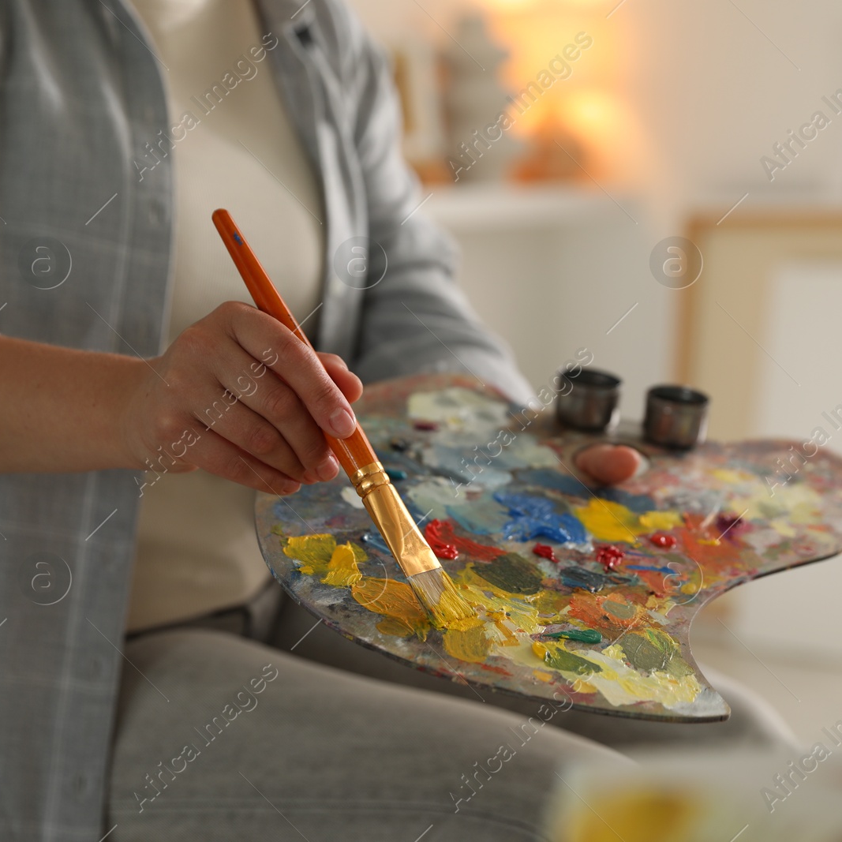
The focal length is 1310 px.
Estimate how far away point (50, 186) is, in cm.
71.4
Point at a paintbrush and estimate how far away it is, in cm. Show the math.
Position in the image: (360, 458)
Endpoints: (215, 212), (450, 621)
Size in the image = √((450 - 215)² + (621 - 212)²) = 472 px
Actual size ≈ 22.2 cm
Distance from the camera = focal length · actual size / size in the image = 1310 · 22.2 / 472 = 61.6 cm
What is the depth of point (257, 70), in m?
0.86
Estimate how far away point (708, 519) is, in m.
0.72
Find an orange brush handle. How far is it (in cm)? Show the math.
Position in the image: (280, 312)
Endpoints: (219, 208), (364, 466)
Size in the image = √((364 - 219)² + (466 - 208)²) = 296 px
Actual size ≈ 14.0 cm
Distance from the camera = focal length · actual size / size in the image = 1310 · 14.0 / 296 = 62.0 cm
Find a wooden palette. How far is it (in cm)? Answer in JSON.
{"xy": [585, 532], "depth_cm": 68.1}
